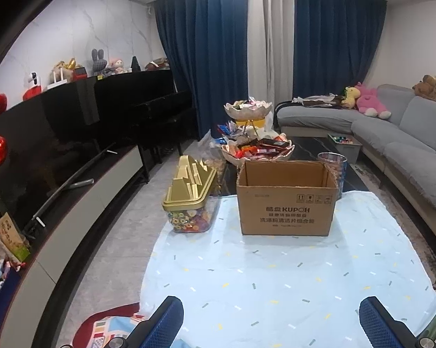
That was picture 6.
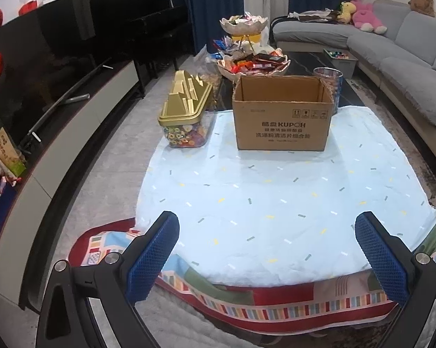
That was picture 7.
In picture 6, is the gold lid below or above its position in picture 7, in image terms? Below
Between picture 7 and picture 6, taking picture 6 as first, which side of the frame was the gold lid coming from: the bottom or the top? The bottom
